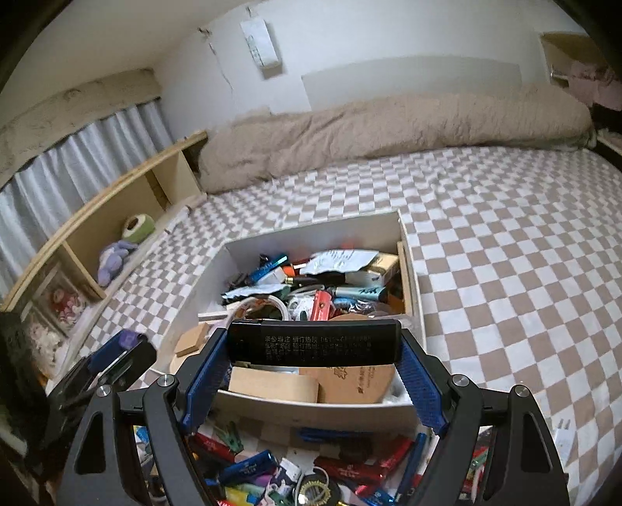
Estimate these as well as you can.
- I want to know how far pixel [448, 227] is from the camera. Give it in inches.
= 16.6
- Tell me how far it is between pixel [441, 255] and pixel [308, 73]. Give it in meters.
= 1.060
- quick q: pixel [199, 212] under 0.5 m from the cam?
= no
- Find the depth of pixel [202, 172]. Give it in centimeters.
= 100.1
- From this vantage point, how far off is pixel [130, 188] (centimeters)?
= 86.4
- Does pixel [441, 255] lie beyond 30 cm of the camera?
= yes
